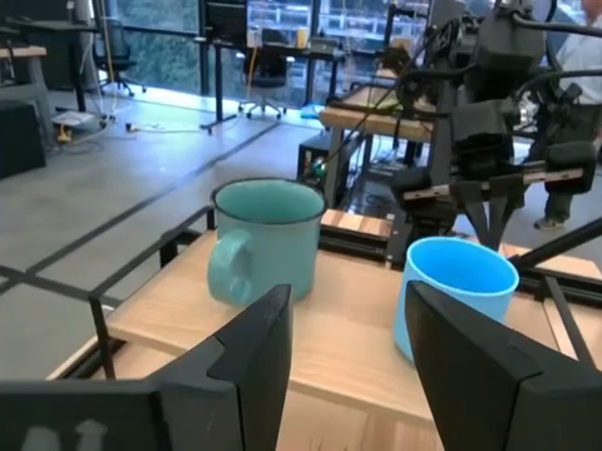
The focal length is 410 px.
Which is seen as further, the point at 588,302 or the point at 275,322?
the point at 588,302

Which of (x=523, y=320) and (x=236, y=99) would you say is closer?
(x=523, y=320)

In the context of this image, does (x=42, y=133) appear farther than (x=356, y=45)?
No

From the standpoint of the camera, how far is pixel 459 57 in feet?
1.501

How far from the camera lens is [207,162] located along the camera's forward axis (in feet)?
12.166

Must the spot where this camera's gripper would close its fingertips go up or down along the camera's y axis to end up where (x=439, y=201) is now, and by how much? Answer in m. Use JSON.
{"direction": "up", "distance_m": 0.047}

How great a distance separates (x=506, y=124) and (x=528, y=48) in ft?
0.249

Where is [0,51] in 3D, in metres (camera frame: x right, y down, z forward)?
(-2.160, -1.250, 2.960)

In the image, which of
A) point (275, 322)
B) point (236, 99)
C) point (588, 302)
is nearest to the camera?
point (275, 322)

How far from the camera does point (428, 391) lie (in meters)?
0.090

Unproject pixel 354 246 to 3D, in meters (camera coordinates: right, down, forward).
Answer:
(0.106, 0.041, 0.804)

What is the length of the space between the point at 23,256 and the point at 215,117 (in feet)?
10.985

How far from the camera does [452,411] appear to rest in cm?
7.8

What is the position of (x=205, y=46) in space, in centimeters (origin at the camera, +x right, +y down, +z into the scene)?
(-115.0, -214.8, 492.0)

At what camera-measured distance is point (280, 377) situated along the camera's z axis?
3.37 inches

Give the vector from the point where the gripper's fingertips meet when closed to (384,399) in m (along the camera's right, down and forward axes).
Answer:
(0.052, 0.115, 0.203)

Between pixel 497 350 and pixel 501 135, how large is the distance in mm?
349

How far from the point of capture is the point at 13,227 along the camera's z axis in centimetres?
240.7

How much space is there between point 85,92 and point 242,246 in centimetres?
525.0

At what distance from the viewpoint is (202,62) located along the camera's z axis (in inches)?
198.02

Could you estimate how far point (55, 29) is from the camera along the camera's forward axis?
138.11 inches

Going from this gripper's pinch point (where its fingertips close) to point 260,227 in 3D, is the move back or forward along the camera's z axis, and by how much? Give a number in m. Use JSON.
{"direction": "forward", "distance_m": 0.235}

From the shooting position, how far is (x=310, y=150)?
8.671ft

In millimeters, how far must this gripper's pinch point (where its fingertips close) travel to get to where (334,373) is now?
247

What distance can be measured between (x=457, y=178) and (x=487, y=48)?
125mm

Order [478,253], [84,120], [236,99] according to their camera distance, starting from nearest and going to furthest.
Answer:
[478,253] → [84,120] → [236,99]

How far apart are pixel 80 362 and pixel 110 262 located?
6.038 ft
